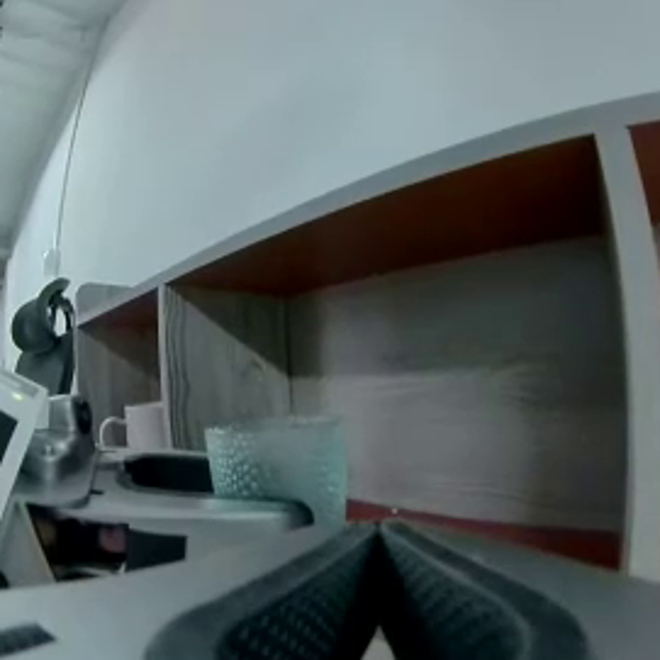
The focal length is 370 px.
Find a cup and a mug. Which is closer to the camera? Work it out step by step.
Cup: pixel (276, 459), depth ~ 16.0 cm
Mug: pixel (142, 427), depth ~ 36.2 cm
Comparison: 16.0 < 36.2
Closer to the camera: cup
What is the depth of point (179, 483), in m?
0.187
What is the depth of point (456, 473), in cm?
27.1
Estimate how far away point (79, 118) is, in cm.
118.6
